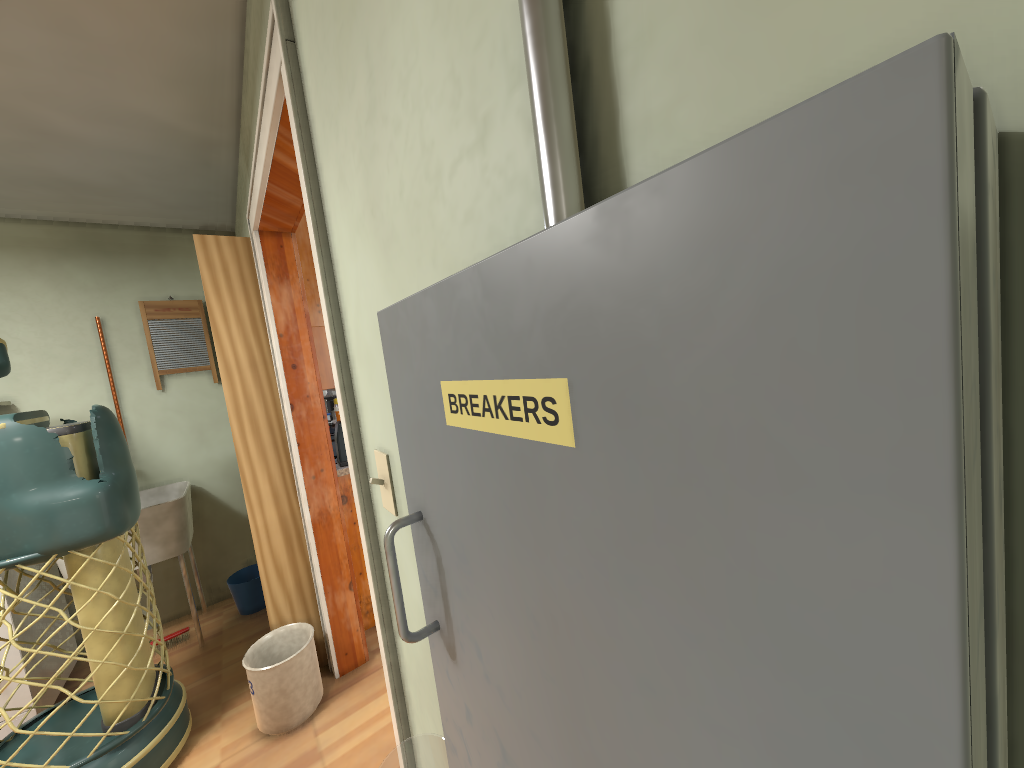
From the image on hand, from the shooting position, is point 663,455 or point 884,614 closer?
point 884,614

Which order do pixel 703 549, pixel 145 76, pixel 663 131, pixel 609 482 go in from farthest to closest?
pixel 145 76 > pixel 663 131 > pixel 609 482 > pixel 703 549

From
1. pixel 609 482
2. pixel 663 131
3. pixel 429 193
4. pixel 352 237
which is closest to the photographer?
pixel 609 482

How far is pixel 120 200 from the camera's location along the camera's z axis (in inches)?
79.55

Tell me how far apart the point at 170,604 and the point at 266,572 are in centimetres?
134.4

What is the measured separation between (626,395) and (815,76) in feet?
0.495

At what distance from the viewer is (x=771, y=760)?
0.118 meters

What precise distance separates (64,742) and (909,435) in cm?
227.2

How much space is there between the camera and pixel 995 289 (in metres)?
0.110

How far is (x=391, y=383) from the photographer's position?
13.29 inches

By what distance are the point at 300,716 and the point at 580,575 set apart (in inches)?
82.16

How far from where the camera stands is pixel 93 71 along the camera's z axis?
1.214m

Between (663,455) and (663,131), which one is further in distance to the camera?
(663,131)

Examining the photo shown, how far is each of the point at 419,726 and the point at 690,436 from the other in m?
0.998

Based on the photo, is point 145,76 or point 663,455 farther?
point 145,76

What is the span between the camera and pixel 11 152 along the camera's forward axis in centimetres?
154.1

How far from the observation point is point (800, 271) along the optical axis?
0.093 meters

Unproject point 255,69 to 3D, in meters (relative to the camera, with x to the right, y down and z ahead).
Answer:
(-0.737, -0.903, 1.110)

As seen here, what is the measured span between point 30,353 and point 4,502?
4.686ft

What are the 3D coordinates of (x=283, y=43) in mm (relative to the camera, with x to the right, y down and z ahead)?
(-428, -638, 724)

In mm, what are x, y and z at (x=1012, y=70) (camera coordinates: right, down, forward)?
(153, -96, 119)

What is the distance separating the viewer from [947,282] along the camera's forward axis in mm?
75

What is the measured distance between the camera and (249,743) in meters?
1.532
